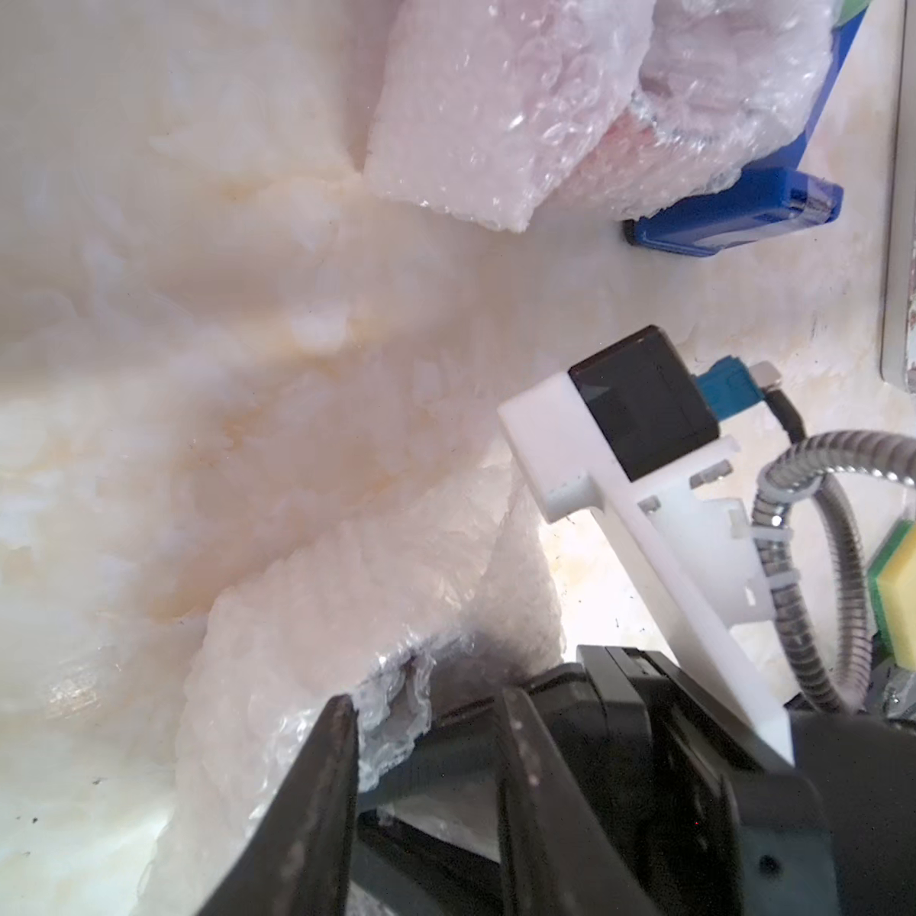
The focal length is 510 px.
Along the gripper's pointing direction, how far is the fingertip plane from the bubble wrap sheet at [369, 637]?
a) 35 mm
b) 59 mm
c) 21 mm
a

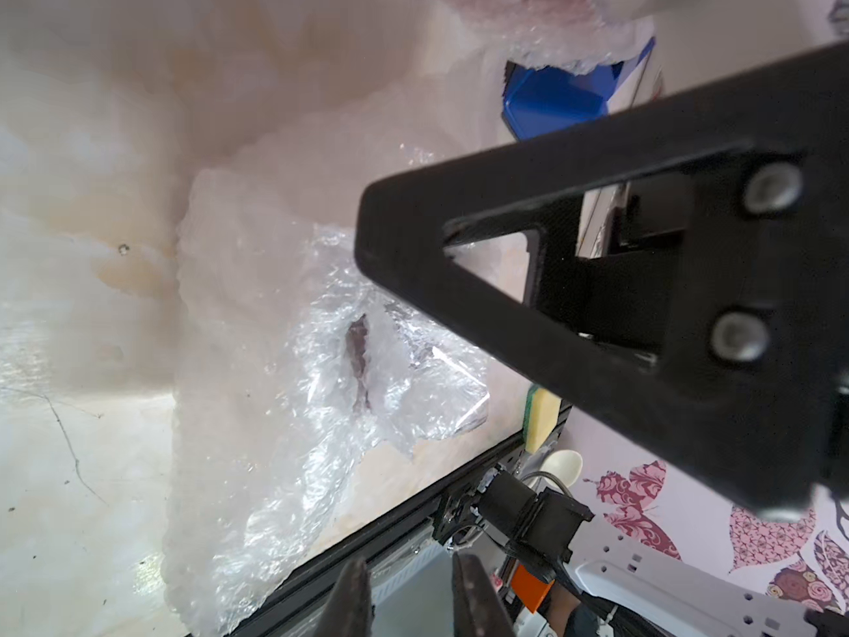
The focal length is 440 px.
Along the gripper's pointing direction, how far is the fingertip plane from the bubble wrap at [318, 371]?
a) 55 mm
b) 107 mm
a

